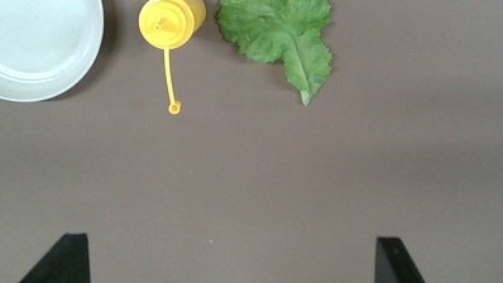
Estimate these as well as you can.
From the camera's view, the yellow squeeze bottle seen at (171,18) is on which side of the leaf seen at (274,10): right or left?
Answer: Left.
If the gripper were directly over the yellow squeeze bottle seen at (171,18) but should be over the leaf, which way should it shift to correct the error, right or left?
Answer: Right.
